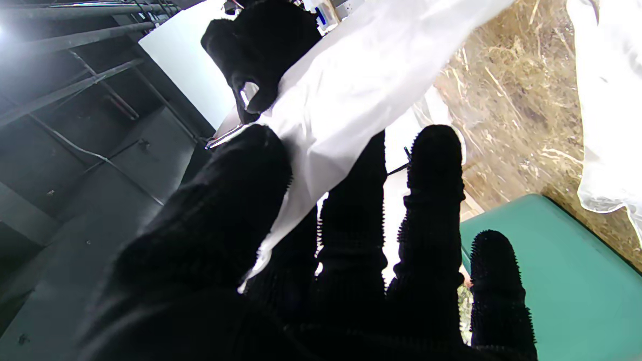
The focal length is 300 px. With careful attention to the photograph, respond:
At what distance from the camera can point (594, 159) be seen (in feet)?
0.880

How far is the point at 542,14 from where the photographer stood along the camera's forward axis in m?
0.253

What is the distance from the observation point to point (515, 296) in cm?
11.2

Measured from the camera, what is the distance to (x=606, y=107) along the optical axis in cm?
23.2

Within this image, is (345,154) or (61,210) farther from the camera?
(61,210)

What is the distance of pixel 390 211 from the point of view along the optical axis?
1.208m

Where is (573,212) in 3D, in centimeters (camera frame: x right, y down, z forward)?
(32.0, 4.0, 35.8)

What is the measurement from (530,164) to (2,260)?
307.5cm

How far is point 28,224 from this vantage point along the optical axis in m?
2.127

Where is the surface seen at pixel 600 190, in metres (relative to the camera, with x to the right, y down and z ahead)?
(0.269, 0.010, 0.270)

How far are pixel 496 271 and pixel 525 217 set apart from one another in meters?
0.354

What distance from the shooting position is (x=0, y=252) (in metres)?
2.054

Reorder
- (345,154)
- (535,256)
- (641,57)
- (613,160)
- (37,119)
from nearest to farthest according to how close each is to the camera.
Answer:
(345,154) → (641,57) → (613,160) → (535,256) → (37,119)

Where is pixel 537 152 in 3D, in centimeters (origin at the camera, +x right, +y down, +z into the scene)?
(27.7, -3.5, 36.5)

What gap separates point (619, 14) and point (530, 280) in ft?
0.922

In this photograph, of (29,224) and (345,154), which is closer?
(345,154)

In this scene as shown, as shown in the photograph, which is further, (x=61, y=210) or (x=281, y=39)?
(x=61, y=210)

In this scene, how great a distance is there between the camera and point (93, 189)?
107.42 inches

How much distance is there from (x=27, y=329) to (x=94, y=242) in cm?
75.7

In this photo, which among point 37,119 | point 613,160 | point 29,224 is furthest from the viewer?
point 37,119

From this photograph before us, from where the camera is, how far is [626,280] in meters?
0.290

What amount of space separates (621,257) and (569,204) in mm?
77

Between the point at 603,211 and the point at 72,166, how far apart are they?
3487mm
